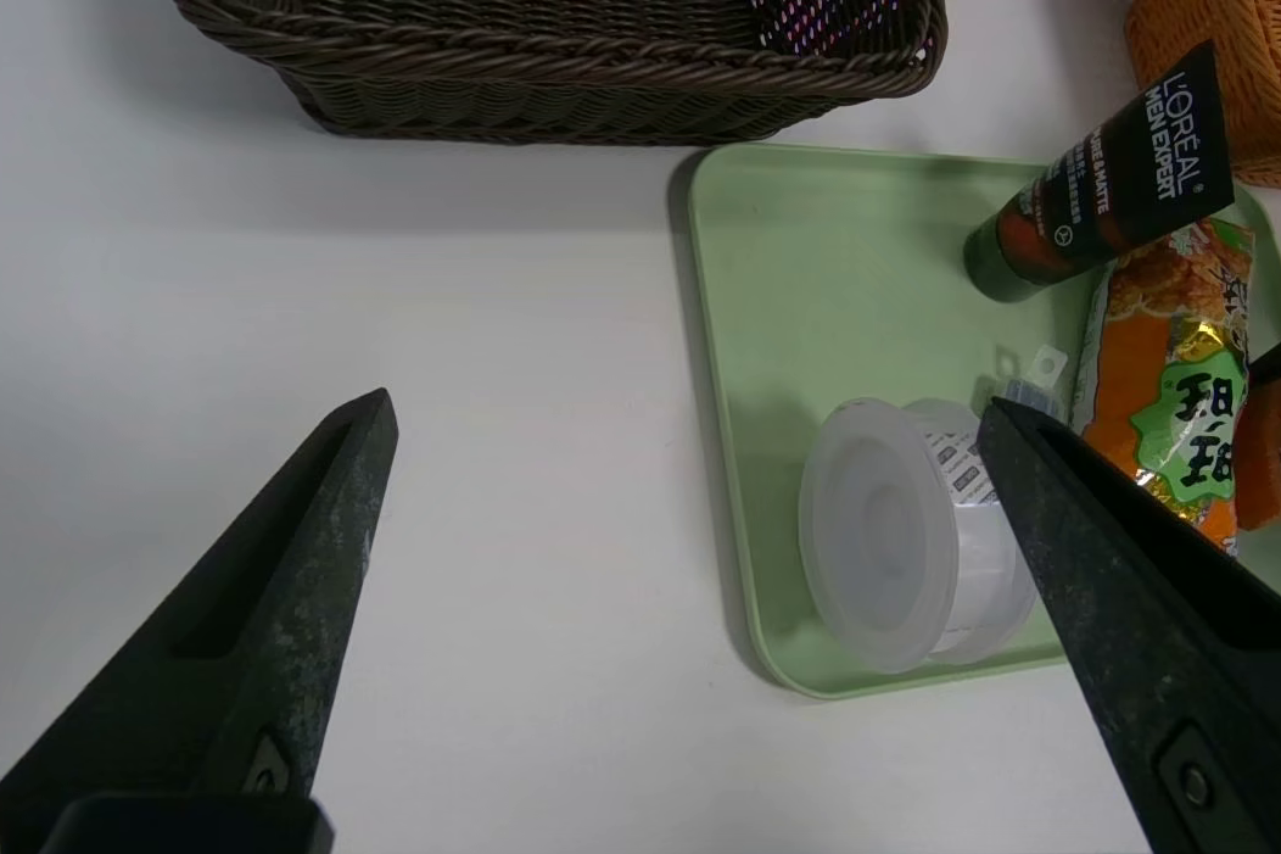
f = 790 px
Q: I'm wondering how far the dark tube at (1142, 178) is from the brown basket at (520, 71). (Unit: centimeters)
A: 26.5
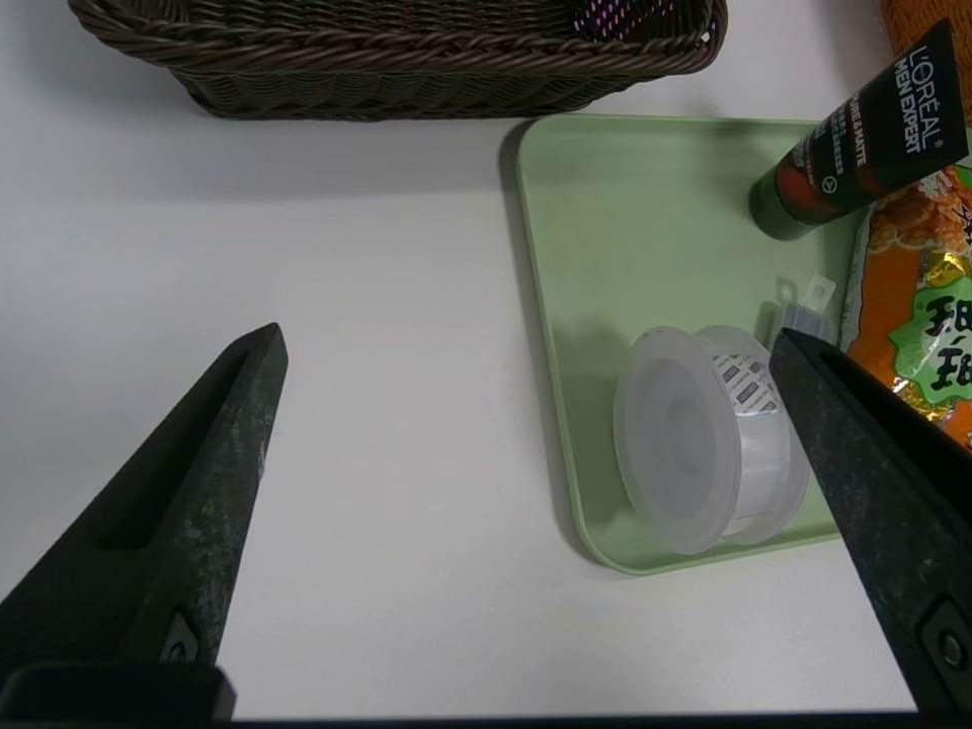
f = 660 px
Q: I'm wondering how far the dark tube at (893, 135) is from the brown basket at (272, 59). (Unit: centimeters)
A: 30.4
